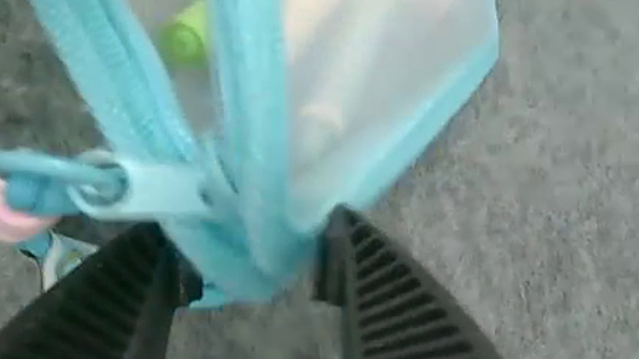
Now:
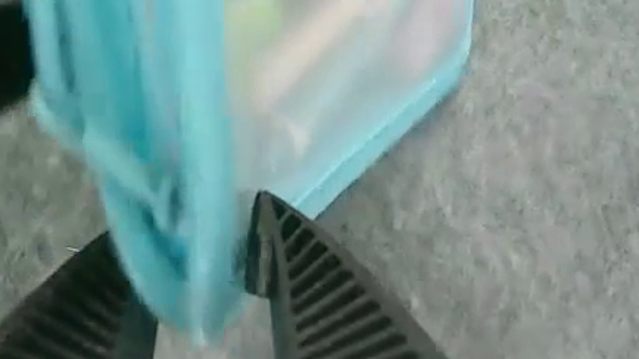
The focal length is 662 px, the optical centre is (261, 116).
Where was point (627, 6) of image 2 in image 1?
[554, 126]
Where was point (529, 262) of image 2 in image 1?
out of view
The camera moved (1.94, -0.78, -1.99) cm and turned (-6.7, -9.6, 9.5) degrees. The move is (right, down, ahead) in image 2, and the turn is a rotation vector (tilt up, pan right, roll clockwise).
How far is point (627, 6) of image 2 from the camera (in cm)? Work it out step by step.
Match in image 1: (554, 126)
Lens distortion: small
Corrected for the turn = (554, 126) rotated by (6.7, 9.6, -9.5) degrees = (693, -18)
Parallax in x = 693 - 627 = 66 px
Pixels from centre = 693 - 261 = 432 px
Depth = (focal length * move right - pixels from centre * move ahead) / parallax = (662 * 1.94 - 432 * (-1.99)) / 66 = (1284.28 - (-859.68)) / 66 = 2143.96 / 66 = 32.5 cm
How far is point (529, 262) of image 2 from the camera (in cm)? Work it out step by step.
Match in image 1: out of view, so can't triangulate
Estimated depth: about 26.6 cm
